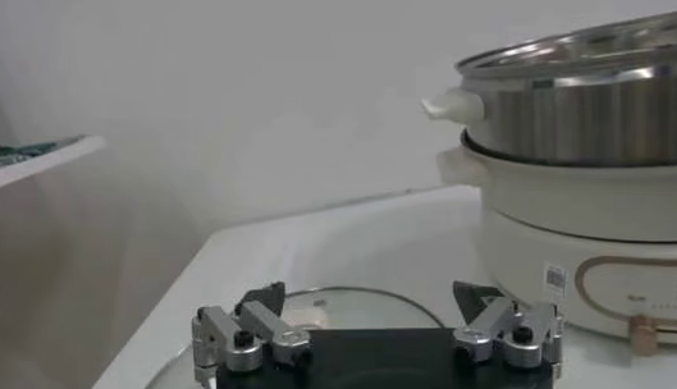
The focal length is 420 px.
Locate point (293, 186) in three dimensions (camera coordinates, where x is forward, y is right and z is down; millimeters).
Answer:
(740, -78, -15)

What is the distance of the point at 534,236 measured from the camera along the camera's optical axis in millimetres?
341

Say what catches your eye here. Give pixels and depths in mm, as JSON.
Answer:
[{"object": "cover", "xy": [344, 307], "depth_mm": 449}]

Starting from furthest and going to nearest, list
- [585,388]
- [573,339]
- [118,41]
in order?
[118,41] > [573,339] > [585,388]

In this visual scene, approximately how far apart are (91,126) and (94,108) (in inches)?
1.27

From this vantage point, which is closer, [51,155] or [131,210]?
[51,155]

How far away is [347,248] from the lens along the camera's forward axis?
58.5cm

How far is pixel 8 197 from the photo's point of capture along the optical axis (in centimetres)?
78.0

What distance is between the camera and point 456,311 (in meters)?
0.405

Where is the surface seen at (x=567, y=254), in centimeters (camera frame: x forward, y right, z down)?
(31.9, 17.7, 4.6)

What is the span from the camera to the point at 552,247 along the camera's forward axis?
32.9cm

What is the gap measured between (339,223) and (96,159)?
44.8cm

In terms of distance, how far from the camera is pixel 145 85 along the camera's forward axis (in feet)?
2.285

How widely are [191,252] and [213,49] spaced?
37.1cm

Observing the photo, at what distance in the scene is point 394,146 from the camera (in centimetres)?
70.6

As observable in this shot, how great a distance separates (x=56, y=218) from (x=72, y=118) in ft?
0.652

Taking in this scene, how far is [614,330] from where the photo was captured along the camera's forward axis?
31.4 cm

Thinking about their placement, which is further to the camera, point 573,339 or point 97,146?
point 97,146
